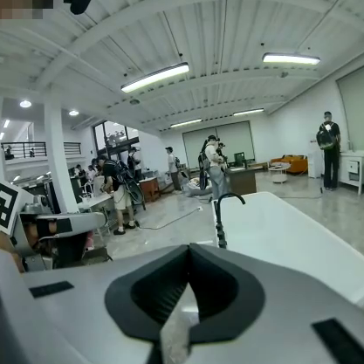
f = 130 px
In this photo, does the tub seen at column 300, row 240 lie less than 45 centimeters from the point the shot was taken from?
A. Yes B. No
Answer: B. No
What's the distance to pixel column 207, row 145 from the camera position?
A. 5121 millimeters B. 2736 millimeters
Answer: B. 2736 millimeters
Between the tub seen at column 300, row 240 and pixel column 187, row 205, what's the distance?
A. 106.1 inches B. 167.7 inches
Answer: A. 106.1 inches
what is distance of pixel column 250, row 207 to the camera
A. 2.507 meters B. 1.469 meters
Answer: B. 1.469 meters
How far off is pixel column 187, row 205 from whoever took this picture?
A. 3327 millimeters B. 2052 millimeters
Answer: A. 3327 millimeters
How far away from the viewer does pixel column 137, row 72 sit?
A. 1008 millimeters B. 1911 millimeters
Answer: B. 1911 millimeters
